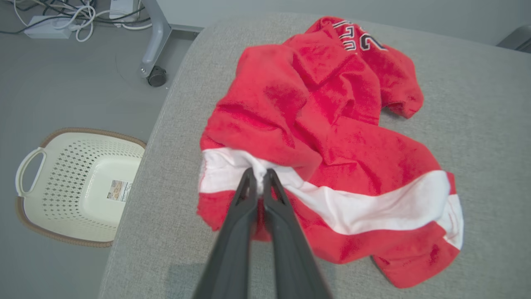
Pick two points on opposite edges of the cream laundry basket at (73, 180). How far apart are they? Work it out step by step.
Physical size ≈ 24.5 cm
Edges: (54, 238), (91, 130)
Size in pixels = sqrt((91 - 54)^2 + (238 - 130)^2) = 114 px
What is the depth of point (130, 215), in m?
0.21
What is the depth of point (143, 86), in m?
0.70
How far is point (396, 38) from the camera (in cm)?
24.9
